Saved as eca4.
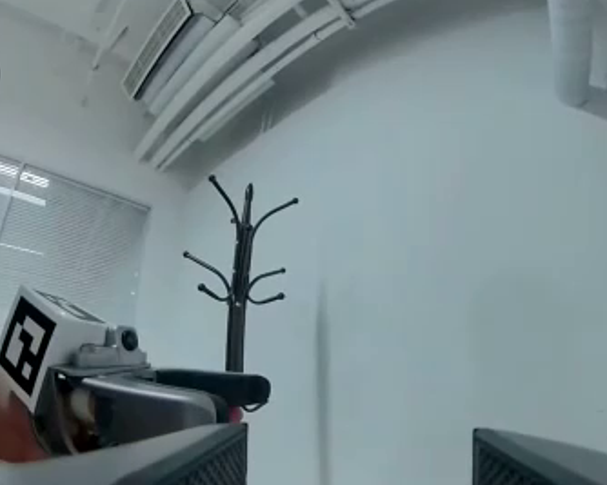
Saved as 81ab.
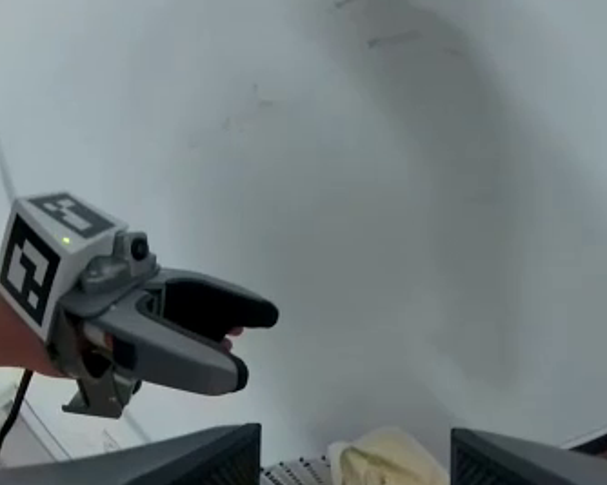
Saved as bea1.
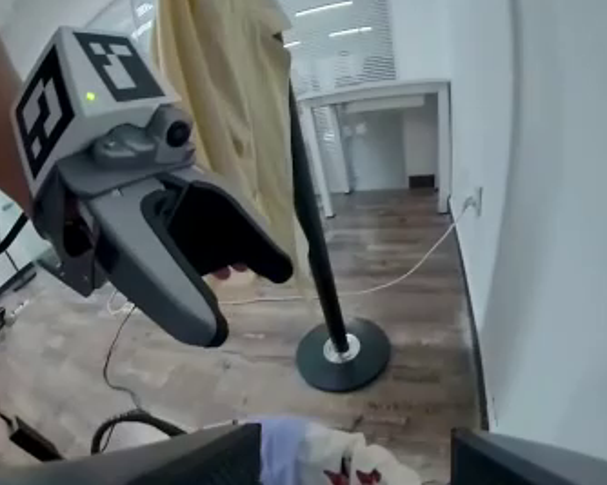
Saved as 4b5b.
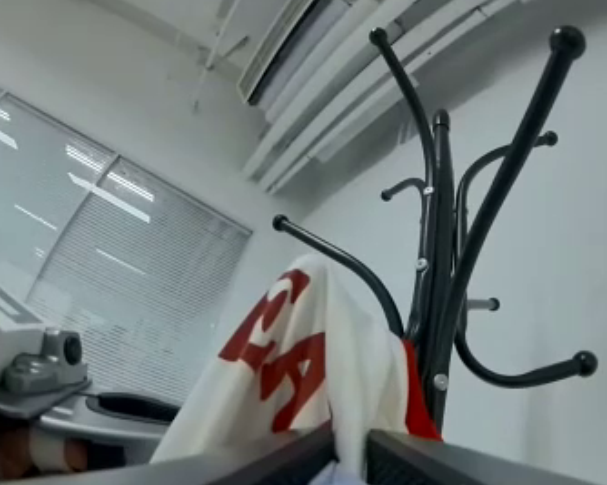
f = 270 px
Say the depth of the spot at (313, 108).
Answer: 1.658 meters
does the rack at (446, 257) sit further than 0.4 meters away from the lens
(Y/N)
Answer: N
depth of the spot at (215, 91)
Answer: 2.268 meters
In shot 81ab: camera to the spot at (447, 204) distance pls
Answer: 0.343 meters
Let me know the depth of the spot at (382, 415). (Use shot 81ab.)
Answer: 0.431 meters
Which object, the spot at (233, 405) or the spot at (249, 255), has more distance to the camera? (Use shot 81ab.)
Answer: The spot at (233, 405)
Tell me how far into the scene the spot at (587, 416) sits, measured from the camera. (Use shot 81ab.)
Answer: 0.313 meters
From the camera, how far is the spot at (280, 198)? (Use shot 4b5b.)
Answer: 2.330 meters
